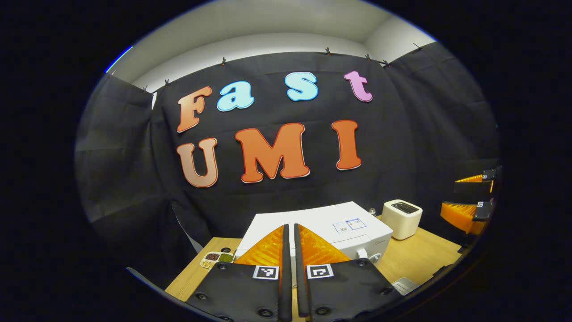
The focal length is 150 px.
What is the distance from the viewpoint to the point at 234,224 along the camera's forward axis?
0.77 m

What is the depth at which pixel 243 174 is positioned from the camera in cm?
74.2

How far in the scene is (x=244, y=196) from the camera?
2.461 feet

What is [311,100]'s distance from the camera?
0.73 metres

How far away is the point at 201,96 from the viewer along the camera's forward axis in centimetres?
72.0

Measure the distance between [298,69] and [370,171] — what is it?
33.94 inches

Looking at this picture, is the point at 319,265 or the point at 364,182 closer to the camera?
the point at 319,265

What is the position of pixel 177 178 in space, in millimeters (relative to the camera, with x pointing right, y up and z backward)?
(-750, -120, -773)

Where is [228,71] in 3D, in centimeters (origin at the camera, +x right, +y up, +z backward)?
(-40.3, 73.0, -74.1)

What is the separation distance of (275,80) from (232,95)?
282mm

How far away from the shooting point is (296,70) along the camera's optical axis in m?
0.74

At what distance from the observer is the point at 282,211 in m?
0.76

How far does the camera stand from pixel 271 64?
747mm

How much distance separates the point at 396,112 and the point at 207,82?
4.520 ft

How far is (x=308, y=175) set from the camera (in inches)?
29.31

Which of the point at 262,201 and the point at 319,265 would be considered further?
the point at 262,201

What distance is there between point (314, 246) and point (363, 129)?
2.763ft

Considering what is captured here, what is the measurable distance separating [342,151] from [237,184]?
2.015ft

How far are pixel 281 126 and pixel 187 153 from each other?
1.983 feet

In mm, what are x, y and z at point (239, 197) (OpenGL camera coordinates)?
(-258, -214, -751)
